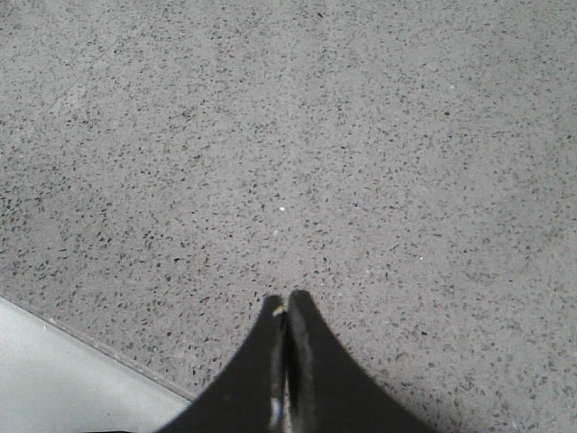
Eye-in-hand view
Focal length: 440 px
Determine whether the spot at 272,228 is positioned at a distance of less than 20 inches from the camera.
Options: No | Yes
Yes
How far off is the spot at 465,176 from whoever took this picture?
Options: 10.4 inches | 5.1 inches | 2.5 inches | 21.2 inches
10.4 inches
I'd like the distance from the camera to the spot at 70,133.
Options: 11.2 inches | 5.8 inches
11.2 inches
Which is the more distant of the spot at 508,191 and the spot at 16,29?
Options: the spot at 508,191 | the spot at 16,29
the spot at 16,29
